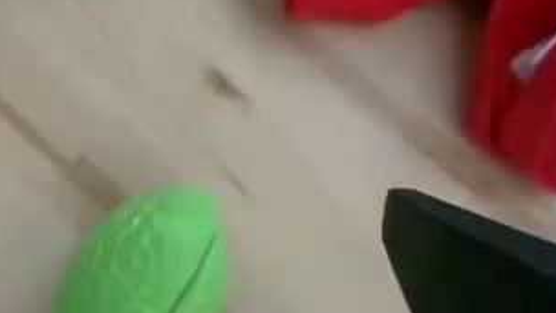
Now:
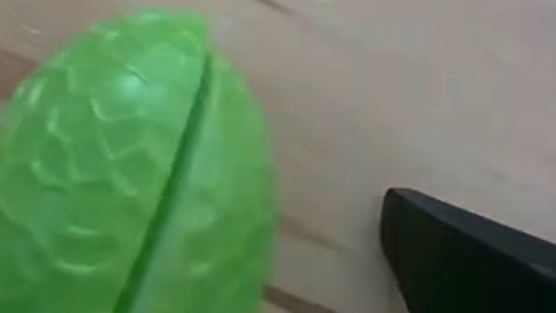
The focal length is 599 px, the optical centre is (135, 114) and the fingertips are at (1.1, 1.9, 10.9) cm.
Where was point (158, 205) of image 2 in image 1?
[182, 291]
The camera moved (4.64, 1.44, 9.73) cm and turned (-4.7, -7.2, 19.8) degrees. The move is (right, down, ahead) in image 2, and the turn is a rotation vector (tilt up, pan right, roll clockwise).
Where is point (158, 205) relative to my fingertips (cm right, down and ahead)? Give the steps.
Match in image 1: (182, 291)
Lens distortion: small
Corrected for the turn = (182, 291) rotated by (4.7, 7.2, -19.8) degrees = (305, 204)
Disparity in x = 305 - 158 = 147 px
Pixels from centre = 305 - 135 = 170 px
Depth = (focal length * move right - pixels from centre * move ahead) / disparity = (599 * 4.64 - 170 * 9.73) / 147 = (2779.36 - 1654.1) / 147 = 1125.26 / 147 = 7.7 cm
Right of the camera = (x - centre x) * depth / focal length = (158 - 135) * 7.7 / 599 = 0.3 cm
Down from the camera = (y - centre y) * depth / focal length = (205 - 114) * 7.7 / 599 = 1.2 cm
Offset = (right, down, depth) - fingertips = (0.3, 1.2, 7.7) - (1.1, 1.9, 10.9) = (-0.8, -0.7, -3.2) cm
Between the fingers? maybe
